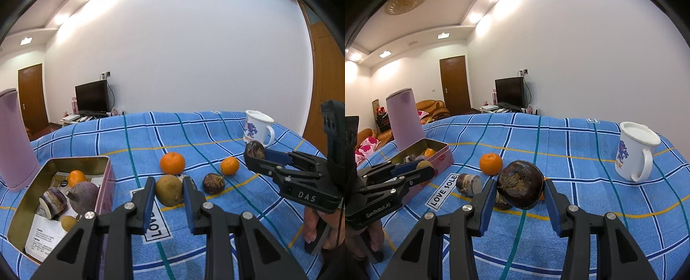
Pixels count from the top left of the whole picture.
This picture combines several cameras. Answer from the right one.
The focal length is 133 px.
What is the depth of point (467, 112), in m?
4.220
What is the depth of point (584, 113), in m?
1.182
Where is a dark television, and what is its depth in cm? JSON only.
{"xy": [510, 93], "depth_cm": 189.9}
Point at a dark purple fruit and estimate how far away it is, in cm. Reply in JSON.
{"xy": [520, 187], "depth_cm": 10.8}
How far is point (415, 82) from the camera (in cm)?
278.1
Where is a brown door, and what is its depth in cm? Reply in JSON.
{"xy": [455, 84], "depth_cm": 359.4}
